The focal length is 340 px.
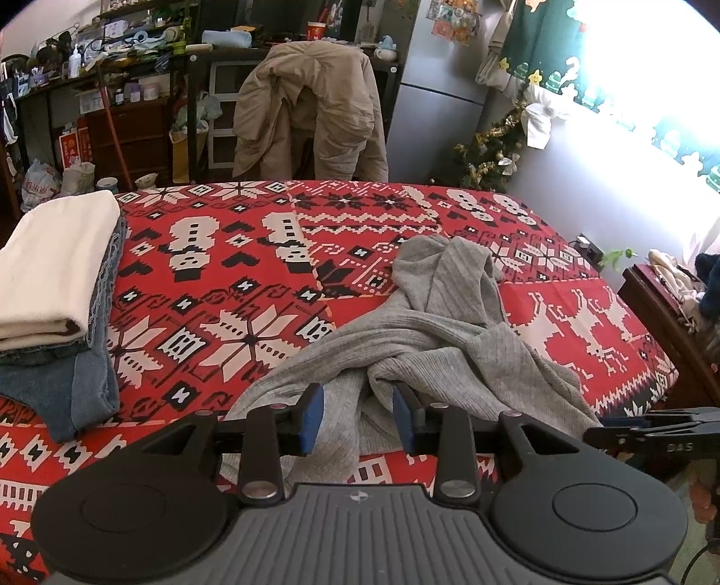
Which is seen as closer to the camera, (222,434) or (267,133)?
(222,434)

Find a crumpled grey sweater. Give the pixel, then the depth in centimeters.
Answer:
[431,334], 27.4 centimeters

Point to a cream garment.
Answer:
(54, 266)

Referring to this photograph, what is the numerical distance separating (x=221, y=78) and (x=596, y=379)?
6.152ft

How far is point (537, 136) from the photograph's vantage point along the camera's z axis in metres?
1.14

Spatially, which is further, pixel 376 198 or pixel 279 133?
pixel 279 133

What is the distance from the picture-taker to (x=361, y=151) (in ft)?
3.58

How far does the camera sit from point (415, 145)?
150.7cm

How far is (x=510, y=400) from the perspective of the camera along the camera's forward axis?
271 mm

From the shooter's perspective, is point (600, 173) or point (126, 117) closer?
point (600, 173)

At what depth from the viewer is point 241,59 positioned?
1.08 metres

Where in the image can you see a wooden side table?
(666, 315)

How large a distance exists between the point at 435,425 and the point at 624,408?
370mm

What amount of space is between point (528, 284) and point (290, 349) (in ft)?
1.13

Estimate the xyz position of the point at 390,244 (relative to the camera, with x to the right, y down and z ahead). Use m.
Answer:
(0.040, -0.093, 0.445)

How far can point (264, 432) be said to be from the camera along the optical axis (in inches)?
3.28

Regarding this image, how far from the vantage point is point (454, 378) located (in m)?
0.25

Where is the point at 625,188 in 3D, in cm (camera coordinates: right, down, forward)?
(95.2, -45.1, 86.6)

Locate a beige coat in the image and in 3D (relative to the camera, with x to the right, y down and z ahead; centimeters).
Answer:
[311,108], at (-16.1, -67.0, 94.3)

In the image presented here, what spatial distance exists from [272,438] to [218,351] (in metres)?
0.21

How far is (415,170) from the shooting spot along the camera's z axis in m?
1.61
